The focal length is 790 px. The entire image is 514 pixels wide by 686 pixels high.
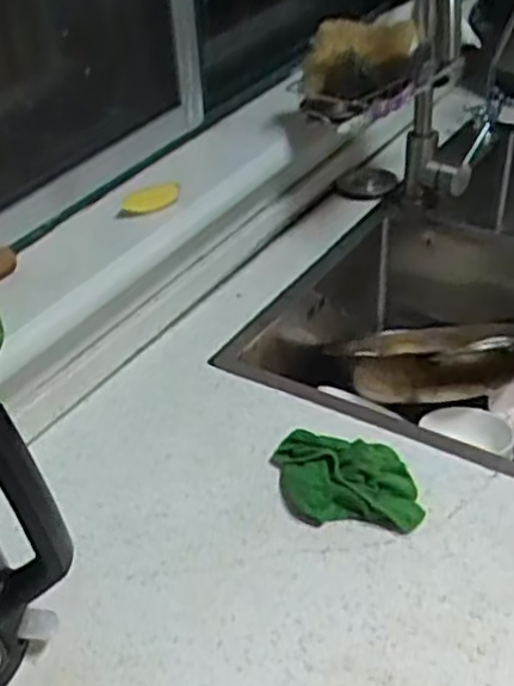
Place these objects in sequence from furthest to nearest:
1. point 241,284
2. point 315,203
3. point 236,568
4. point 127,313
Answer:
point 315,203
point 241,284
point 127,313
point 236,568

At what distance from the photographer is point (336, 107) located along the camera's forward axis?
881mm

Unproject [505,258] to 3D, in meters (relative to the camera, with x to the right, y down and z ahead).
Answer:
(0.310, -0.104, 1.050)

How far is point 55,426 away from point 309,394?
25.8 cm

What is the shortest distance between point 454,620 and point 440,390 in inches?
13.91

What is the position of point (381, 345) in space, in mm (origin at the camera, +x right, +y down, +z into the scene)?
(161, 5, 1065)

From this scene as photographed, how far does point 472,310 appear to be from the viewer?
43.82 inches

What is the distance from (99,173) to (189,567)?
0.457 m

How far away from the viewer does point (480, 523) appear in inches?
26.48

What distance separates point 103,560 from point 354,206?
1.984 feet

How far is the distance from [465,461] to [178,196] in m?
0.408

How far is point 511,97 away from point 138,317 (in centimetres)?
62.0

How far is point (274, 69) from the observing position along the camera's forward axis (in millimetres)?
1012

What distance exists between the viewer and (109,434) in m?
0.772

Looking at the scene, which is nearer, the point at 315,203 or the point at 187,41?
the point at 187,41

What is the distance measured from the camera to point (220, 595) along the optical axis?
0.630 meters

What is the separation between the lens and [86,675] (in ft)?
1.868

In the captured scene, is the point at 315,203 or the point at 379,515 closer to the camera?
the point at 379,515

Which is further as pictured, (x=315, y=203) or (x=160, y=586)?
(x=315, y=203)

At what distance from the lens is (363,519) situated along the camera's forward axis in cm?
67.9

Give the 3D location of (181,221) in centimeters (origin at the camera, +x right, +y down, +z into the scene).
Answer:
(-8.4, -13.3, 88.6)

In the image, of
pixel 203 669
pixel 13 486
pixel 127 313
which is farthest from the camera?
pixel 127 313

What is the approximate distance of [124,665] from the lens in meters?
0.580
